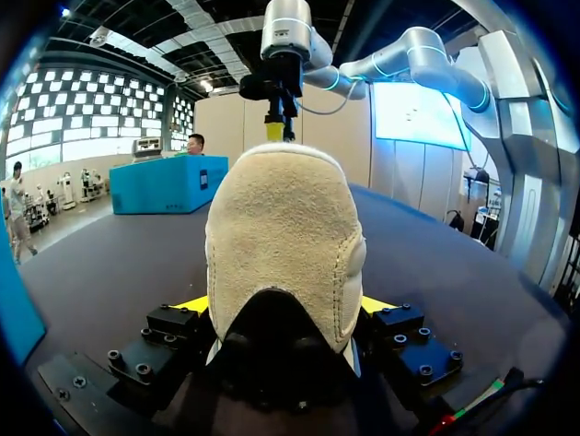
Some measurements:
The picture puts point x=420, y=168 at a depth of 2.0 meters.
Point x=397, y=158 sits 2.1 meters from the camera.
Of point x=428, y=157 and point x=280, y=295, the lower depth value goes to point x=280, y=295.
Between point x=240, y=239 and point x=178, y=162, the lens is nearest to point x=240, y=239.
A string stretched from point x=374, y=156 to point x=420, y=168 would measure 0.7 meters.
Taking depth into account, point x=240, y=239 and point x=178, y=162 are 0.4 meters apart.
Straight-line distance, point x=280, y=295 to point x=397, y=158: 2.5 meters.
